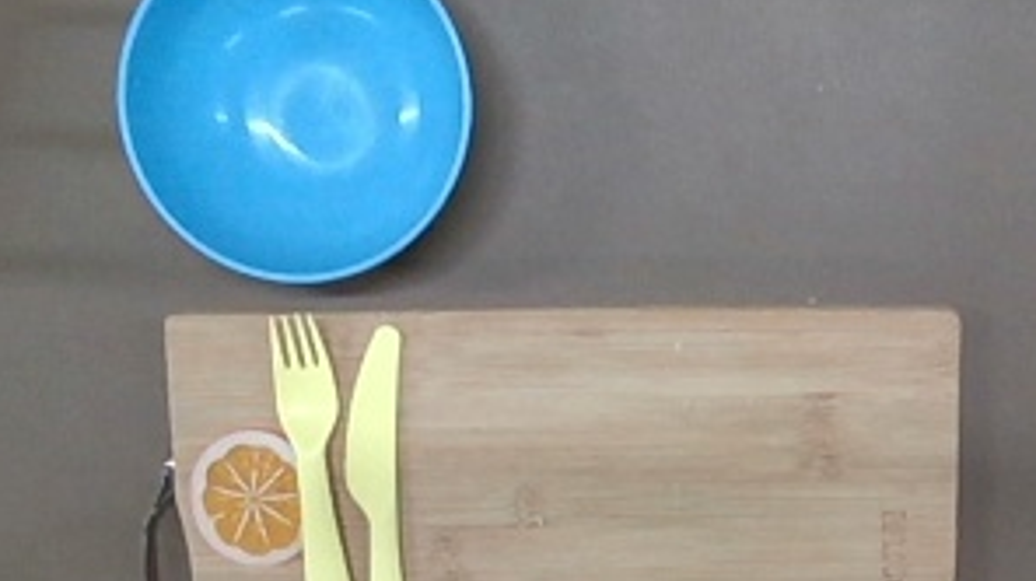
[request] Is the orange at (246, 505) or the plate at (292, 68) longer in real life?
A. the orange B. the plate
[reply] B.
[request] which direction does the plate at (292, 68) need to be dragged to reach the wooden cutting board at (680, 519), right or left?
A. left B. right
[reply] B.
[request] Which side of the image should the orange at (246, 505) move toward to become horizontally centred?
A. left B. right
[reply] B.
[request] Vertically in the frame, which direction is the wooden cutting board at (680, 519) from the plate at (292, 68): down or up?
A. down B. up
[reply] A.
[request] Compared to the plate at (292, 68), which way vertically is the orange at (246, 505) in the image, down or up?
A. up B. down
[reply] B.
